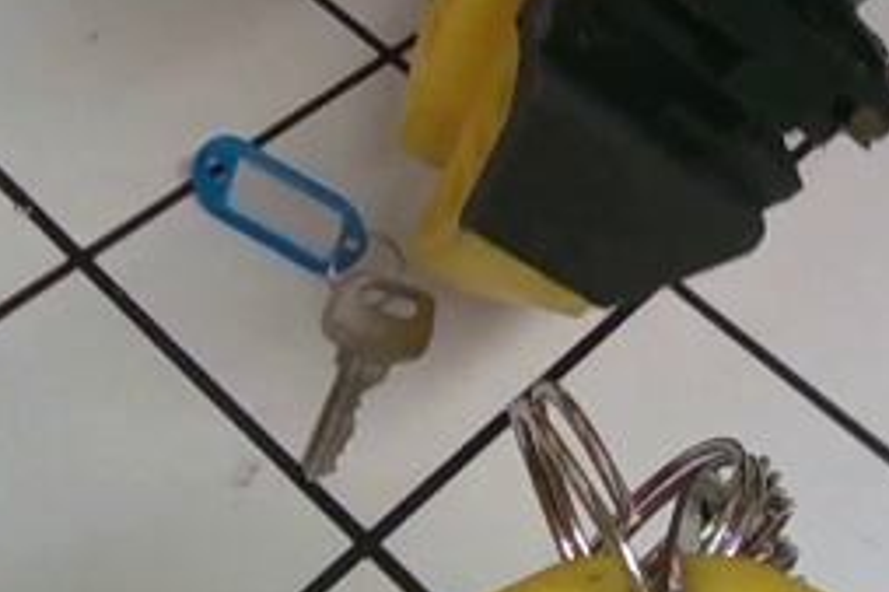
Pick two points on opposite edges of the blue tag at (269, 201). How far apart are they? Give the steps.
Actual span ~ 5.0 cm
Edge pixels: (198, 160), (362, 255)
Span in the image = sqrt((362 - 198)**2 + (255 - 160)**2) = 190 px
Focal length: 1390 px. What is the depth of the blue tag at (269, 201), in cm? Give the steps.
Depth = focal length * actual span / span in the image = 1390 * 5.0 / 190 = 36.6 cm
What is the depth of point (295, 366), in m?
0.318
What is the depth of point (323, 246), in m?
0.341
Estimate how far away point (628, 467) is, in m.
0.315
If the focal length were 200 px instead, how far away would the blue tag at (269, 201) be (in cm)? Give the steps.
Depth = focal length * actual span / span in the image = 200 * 5.0 / 190 = 5.3 cm
